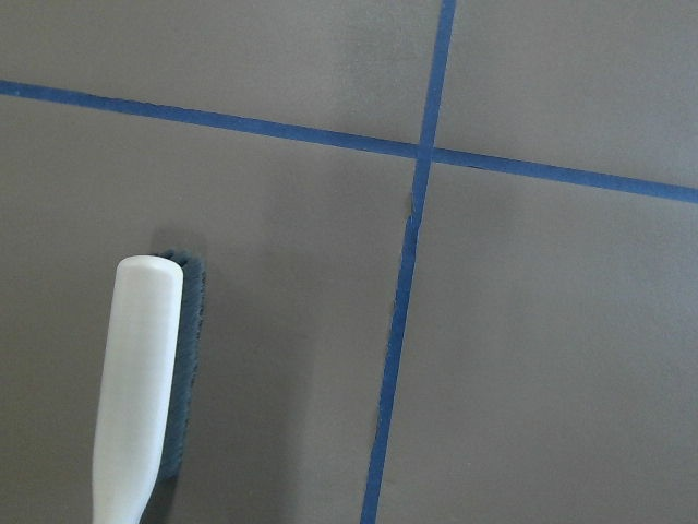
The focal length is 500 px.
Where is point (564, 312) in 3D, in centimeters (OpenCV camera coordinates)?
(14.8, 3.6, 34.8)

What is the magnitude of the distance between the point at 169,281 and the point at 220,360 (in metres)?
0.076

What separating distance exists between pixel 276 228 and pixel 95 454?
17.6cm

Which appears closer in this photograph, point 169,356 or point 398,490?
point 169,356

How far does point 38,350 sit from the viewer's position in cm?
34.6

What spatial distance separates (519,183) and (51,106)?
1.083 feet

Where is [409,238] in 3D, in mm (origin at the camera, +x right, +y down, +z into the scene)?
(41, -15, 349)

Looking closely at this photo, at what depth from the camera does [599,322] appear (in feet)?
1.141

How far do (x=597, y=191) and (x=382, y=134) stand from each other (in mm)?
155

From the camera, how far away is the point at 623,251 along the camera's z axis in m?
0.349

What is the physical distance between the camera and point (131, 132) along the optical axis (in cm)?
35.0

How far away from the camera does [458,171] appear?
0.351 metres

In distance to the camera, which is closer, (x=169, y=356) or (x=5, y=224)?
(x=169, y=356)

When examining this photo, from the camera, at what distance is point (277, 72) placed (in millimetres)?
352

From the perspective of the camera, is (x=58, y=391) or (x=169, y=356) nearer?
(x=169, y=356)

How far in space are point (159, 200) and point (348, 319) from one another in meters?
0.154

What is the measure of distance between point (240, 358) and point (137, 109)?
0.187 m

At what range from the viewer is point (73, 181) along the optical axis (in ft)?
1.145

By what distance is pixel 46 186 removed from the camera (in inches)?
13.73

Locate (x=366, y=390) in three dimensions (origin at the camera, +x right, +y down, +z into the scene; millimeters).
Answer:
(11, 89, 346)

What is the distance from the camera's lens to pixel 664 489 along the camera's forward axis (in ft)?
1.129
